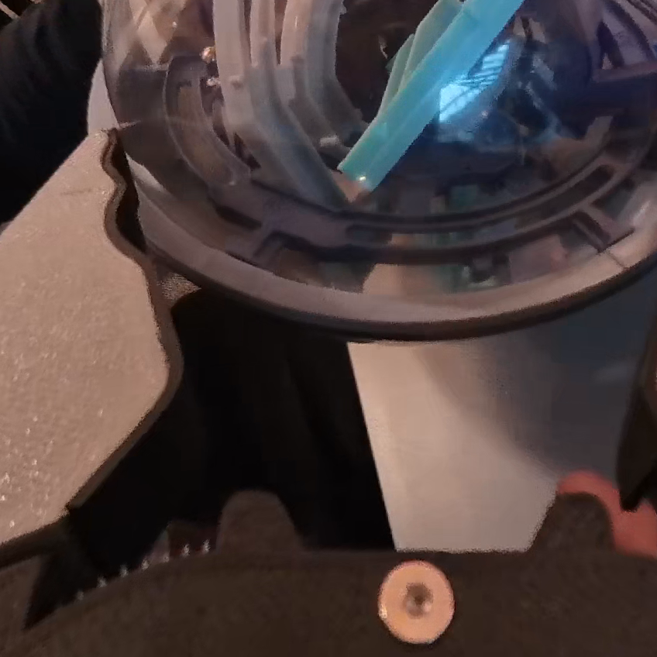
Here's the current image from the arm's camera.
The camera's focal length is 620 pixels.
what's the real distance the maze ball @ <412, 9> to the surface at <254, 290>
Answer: Measured in 3D, the distance from the maze ball @ <412, 9> to the surface at <254, 290> is 61 millimetres.
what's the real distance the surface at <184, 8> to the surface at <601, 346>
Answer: Measured in 3D, the distance from the surface at <184, 8> to the surface at <601, 346> is 147 millimetres.
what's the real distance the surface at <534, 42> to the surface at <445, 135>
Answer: Measured in 3D, the distance from the surface at <534, 42> to the surface at <445, 135> is 24 millimetres.
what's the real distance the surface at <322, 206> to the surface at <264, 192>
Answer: Measured in 3D, the distance from the surface at <322, 206> to the surface at <264, 192> is 11 millimetres.
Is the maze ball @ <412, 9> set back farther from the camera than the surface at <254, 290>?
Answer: nope
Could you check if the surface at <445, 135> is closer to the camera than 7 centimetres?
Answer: nope
